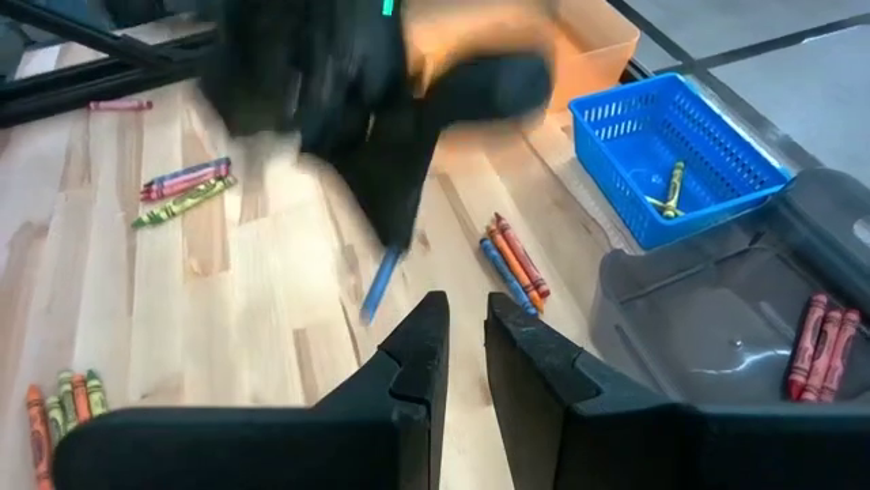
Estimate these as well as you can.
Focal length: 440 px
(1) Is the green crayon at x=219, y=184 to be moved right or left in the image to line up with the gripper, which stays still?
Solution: Right.
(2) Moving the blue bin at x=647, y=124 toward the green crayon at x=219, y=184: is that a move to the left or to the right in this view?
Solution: Left.
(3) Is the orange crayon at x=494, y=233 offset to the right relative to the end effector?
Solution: Yep.
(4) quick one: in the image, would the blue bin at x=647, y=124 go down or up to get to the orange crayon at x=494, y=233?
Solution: Down.
